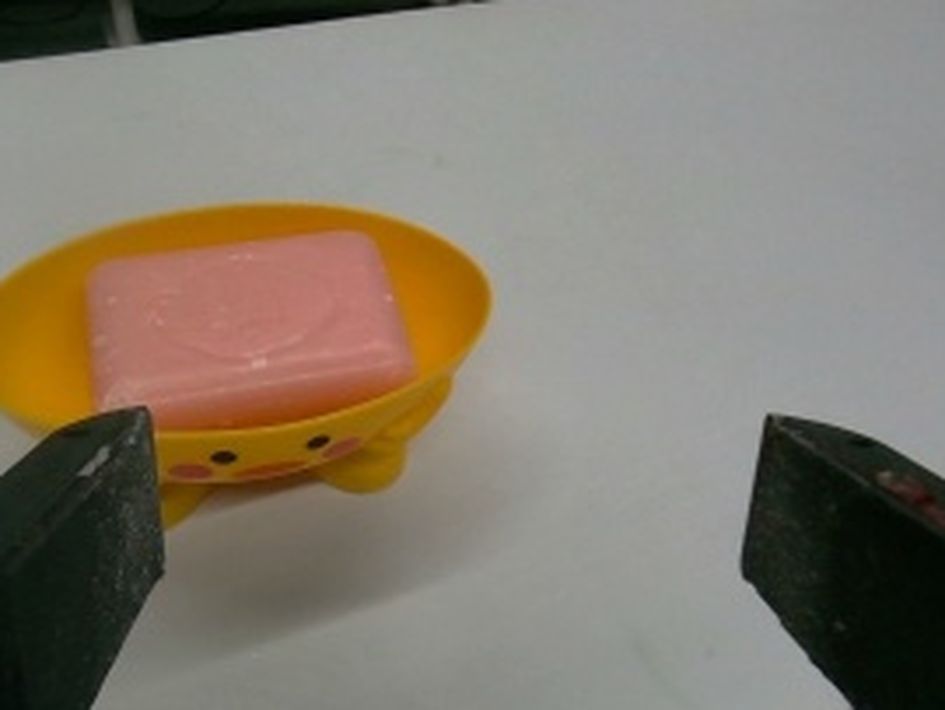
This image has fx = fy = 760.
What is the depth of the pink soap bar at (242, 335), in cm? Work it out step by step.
Physical size ≈ 7.2 cm
Opposite edges: (93, 354), (399, 316)
Size in the image = √((399 − 93)² + (354 − 316)²) = 308 px
Depth = focal length × physical size ÷ size in the image = 760 × 7.2 ÷ 308 = 17.8 cm
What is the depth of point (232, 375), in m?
0.174
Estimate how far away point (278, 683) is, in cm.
18.7
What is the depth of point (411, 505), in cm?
22.0
